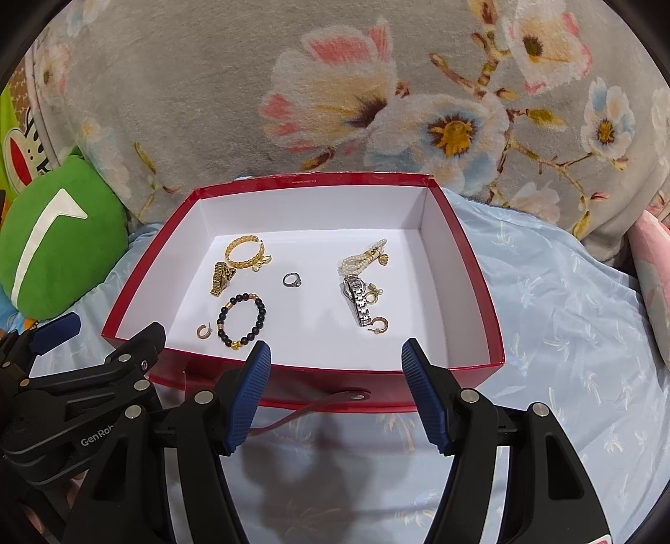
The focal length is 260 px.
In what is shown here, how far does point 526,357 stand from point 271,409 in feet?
0.919

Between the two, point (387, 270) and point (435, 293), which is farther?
point (387, 270)

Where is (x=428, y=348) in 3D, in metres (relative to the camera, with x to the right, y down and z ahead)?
(0.091, 0.067, 0.243)

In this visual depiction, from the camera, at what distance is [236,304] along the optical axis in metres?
0.288

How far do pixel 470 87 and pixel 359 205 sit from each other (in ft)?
0.736

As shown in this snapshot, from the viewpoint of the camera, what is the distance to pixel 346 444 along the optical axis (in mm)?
186

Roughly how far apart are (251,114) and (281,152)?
7.3 cm

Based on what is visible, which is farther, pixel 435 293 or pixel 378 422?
pixel 435 293

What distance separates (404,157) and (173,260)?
34.0 centimetres

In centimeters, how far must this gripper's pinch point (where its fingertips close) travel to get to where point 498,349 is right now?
10.7

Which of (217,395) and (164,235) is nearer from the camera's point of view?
(217,395)

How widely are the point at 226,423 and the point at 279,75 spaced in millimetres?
341

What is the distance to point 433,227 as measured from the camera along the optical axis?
29.6cm

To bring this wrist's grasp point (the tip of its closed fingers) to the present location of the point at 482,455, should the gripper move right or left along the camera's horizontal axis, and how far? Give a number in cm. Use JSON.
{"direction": "right", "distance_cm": 3.6}

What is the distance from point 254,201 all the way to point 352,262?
15.7cm

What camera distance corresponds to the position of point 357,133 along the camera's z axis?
0.307 m

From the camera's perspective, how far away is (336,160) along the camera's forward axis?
0.345 metres

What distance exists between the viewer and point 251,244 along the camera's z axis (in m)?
0.352

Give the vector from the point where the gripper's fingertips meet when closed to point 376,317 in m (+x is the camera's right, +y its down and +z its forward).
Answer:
(0.040, 0.001, 0.137)

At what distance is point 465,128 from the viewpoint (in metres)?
0.275

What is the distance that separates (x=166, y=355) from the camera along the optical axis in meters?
0.157

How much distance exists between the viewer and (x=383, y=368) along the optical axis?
9.19 inches

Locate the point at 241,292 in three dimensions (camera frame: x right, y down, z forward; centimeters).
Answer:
(-11.5, 1.3, 30.0)

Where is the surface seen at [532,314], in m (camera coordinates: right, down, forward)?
(0.258, 0.043, 0.269)

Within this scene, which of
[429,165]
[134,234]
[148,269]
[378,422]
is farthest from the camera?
[134,234]

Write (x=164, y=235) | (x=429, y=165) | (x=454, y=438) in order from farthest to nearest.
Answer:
(x=429, y=165), (x=164, y=235), (x=454, y=438)

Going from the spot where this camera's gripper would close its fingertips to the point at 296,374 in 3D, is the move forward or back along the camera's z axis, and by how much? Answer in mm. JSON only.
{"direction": "forward", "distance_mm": 19}
